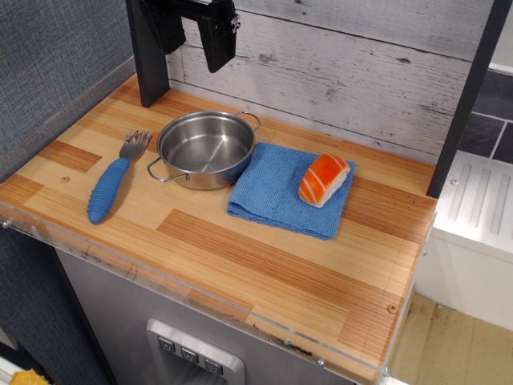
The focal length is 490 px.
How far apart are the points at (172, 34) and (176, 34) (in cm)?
0.5
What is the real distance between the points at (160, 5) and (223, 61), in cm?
6.7
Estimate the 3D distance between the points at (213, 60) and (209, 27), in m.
0.031
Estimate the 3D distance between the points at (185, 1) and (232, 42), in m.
0.047
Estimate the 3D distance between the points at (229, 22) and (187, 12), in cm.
4.3
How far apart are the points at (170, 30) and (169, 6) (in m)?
0.030
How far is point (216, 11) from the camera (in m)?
0.355
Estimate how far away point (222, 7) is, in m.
0.352
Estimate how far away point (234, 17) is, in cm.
35.7
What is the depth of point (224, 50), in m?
0.393
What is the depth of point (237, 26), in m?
0.364
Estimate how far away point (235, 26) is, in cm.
36.2
